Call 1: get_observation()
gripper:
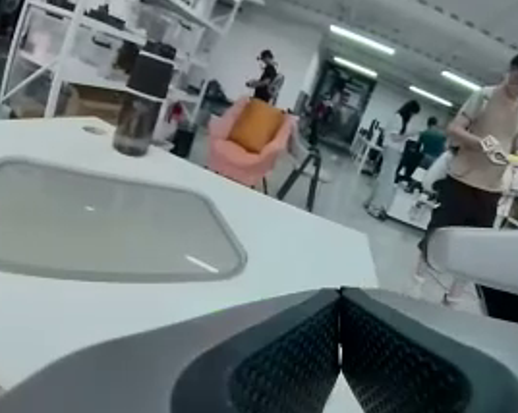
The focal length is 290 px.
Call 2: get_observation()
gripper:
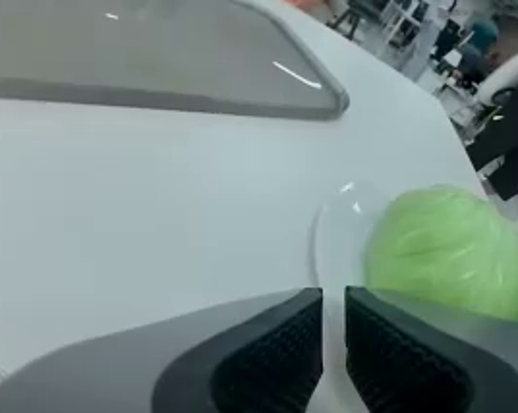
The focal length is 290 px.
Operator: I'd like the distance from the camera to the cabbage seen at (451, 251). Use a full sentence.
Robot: In camera coordinates, the cabbage seen at (451, 251) has a depth of 0.11 m.
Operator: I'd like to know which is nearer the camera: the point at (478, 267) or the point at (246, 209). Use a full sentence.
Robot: Between the point at (478, 267) and the point at (246, 209), the one more in the foreground is the point at (478, 267).
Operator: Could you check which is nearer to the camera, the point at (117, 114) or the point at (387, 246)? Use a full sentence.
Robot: Measured from the camera, the closer of the point at (117, 114) and the point at (387, 246) is the point at (387, 246).
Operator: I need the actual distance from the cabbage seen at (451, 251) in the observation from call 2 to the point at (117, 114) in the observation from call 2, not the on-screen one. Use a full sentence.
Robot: The 3D distance between the cabbage seen at (451, 251) in the observation from call 2 and the point at (117, 114) in the observation from call 2 comes to 0.18 m.
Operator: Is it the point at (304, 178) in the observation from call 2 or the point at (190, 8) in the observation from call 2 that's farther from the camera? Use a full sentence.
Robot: Between the point at (304, 178) in the observation from call 2 and the point at (190, 8) in the observation from call 2, the object deeper in the scene is the point at (190, 8) in the observation from call 2.
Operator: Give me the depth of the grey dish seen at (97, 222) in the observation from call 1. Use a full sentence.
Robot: Looking through the camera, the grey dish seen at (97, 222) in the observation from call 1 is about 0.40 m away.
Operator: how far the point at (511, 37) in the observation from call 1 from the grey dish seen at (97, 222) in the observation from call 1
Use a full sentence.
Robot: A string stretched from the point at (511, 37) in the observation from call 1 to the grey dish seen at (97, 222) in the observation from call 1 would measure 4.38 m.
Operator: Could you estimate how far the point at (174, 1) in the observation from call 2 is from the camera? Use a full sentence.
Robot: The depth of the point at (174, 1) in the observation from call 2 is 0.27 m.
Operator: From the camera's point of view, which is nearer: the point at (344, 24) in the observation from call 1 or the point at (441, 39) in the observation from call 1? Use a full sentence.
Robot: For the point at (344, 24) in the observation from call 1 versus the point at (441, 39) in the observation from call 1, closer to the camera is the point at (441, 39) in the observation from call 1.
